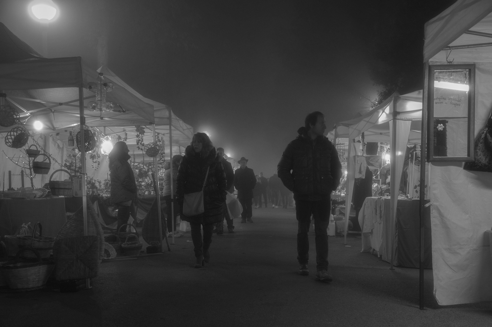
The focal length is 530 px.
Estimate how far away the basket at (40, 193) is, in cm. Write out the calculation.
Endpoints: (32, 192), (48, 190)
Actual size: about 20.4 cm
Size in the image = sqrt((48 - 32)^2 + (192 - 190)^2) = 16 px
Depth = focal length * actual size / size in the image = 530 * 20.4 / 16 = 675.8 cm
